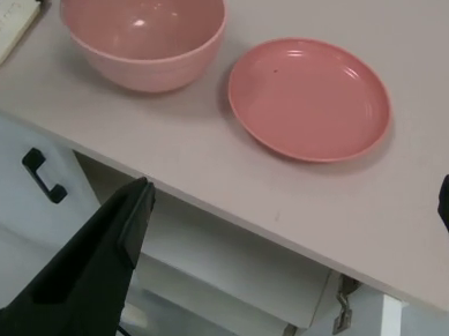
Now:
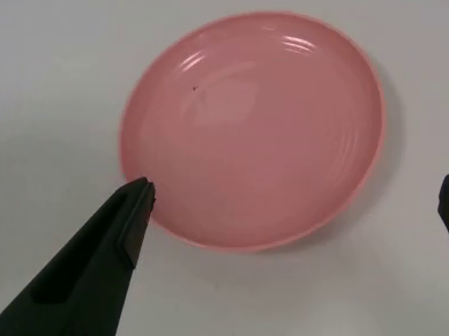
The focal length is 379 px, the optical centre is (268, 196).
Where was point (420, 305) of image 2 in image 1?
[393, 212]
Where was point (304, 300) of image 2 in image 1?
[330, 195]
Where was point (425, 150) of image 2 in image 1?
[408, 141]
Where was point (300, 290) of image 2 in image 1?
[329, 189]
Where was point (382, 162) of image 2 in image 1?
[385, 140]
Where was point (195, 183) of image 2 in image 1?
[272, 118]
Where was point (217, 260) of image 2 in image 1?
[281, 162]
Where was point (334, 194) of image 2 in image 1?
[358, 145]
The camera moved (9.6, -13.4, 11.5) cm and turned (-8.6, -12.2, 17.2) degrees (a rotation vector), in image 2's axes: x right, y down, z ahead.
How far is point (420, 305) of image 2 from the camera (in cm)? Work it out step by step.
Same point in image 1: (393, 212)
Lens distortion: small
With the camera's turn undone = (393, 212) rotated by (8.6, 12.2, -17.2) degrees = (482, 99)
Parallax in y = 99 - 305 = -206 px
Pixels from centre = 99 - 196 = -97 px
Depth = (focal length × move down - pixels from centre × move ahead) / parallax = (379 × (-13.4) - (-97) × 11.5) / (-206) = (-5078.6 - (-1115.5)) / (-206) = -3963.1 / (-206) = 19.2 cm
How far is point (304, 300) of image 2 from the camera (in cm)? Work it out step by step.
Same point in image 1: (330, 195)
Lens distortion: small
With the camera's turn undone = (330, 195) rotated by (8.6, 12.2, -17.2) degrees = (406, 104)
Parallax in y = 104 - 300 = -196 px
Pixels from centre = 104 - 196 = -92 px
Depth = (focal length × move down - pixels from centre × move ahead) / parallax = (379 × (-13.4) - (-92) × 11.5) / (-196) = (-5078.6 - (-1058)) / (-196) = -4020.6 / (-196) = 20.5 cm
